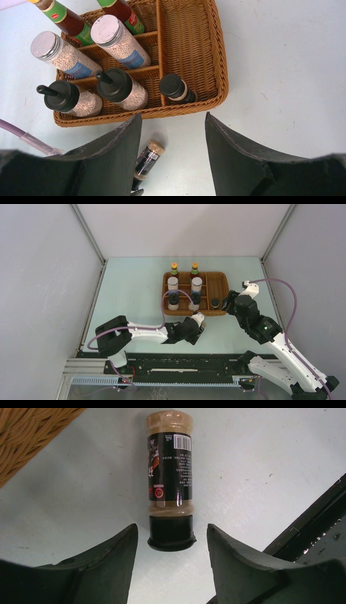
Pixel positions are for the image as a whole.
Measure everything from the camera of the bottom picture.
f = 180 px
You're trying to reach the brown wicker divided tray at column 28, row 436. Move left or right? Left.
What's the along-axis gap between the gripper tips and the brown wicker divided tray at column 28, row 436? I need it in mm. 41 millimetres.
